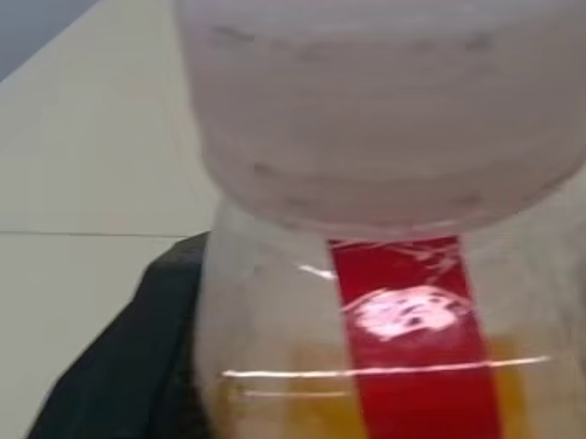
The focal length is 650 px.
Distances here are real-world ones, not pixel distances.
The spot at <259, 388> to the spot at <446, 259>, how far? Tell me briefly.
Somewhere around 22 mm.

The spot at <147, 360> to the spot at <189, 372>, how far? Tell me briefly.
Somewhere around 4 mm.

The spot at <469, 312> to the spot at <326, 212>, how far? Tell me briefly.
Somewhere around 16 mm.

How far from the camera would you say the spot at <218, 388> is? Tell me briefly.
About 66 mm from the camera.

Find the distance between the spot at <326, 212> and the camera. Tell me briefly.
Roughly 62 mm from the viewpoint.

